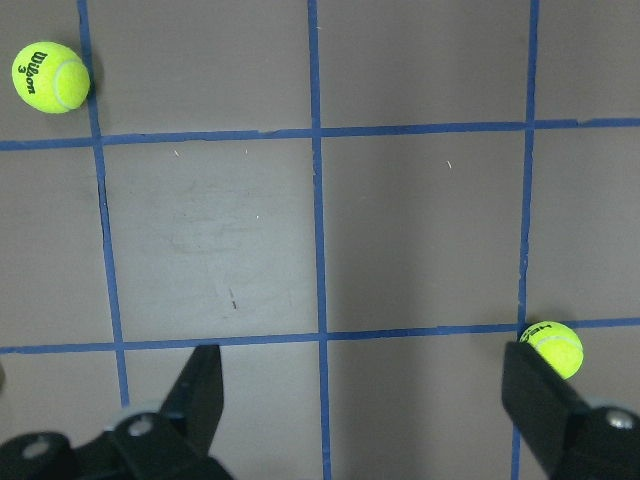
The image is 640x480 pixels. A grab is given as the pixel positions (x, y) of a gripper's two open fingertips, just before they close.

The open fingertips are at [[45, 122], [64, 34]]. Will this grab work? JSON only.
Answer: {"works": true}

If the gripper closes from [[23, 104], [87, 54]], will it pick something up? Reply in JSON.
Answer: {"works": true}

